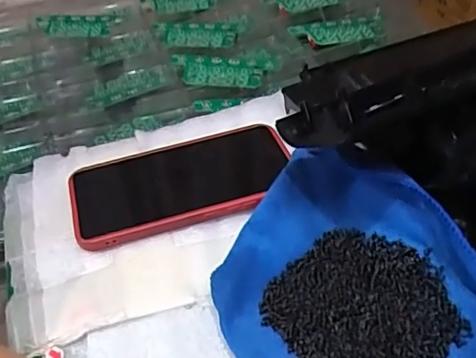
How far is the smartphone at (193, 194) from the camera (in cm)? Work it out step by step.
Opposite edges: (71, 213), (290, 156)
True span across the line of sight ≈ 16.8 cm
Apparent span = sqrt((290 - 71)^2 + (213 - 156)^2) = 226 px
Focal length ≈ 530 px
Depth = focal length * true span / apparent span = 530 * 16.8 / 226 = 39.4 cm
